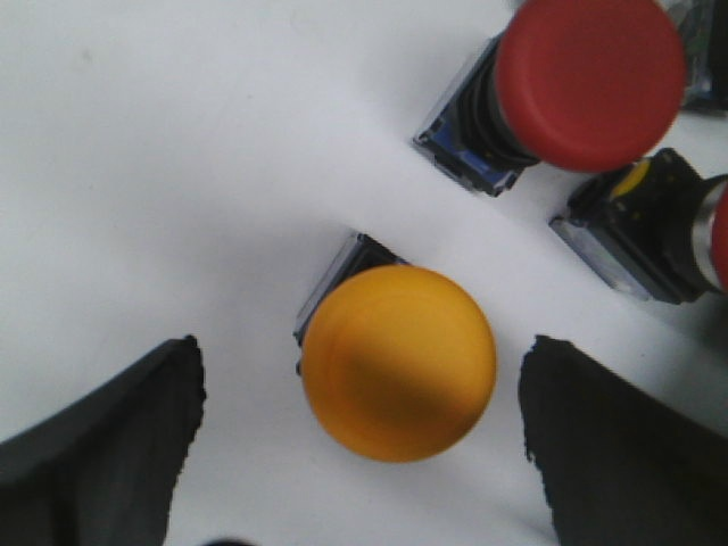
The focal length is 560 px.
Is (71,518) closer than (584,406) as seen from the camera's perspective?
Yes

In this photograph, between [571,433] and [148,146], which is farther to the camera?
[148,146]

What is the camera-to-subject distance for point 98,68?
169 mm

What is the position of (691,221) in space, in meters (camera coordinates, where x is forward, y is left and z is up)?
(0.128, -0.074, 0.006)

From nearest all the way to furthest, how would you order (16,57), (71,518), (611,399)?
(71,518) → (611,399) → (16,57)

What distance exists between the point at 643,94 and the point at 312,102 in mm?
99

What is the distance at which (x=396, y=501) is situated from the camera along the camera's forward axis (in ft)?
0.618

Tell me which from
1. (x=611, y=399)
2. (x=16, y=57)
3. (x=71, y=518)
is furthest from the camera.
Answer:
(x=16, y=57)

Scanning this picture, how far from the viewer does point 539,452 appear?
0.109 m

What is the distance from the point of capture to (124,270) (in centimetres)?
17.3

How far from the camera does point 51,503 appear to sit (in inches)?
2.52

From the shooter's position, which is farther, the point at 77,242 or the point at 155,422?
the point at 77,242

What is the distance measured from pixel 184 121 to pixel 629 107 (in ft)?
0.409

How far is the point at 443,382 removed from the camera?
0.355ft

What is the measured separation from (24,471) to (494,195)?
137 mm

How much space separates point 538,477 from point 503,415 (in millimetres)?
26

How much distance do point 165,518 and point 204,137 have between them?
112mm

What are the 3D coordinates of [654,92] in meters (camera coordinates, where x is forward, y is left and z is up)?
(0.111, -0.057, 0.031)

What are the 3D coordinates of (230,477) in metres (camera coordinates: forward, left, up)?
(0.181, 0.043, -0.074)

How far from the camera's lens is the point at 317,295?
0.174 meters

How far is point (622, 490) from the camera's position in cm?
8.0

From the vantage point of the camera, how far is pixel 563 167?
114 millimetres
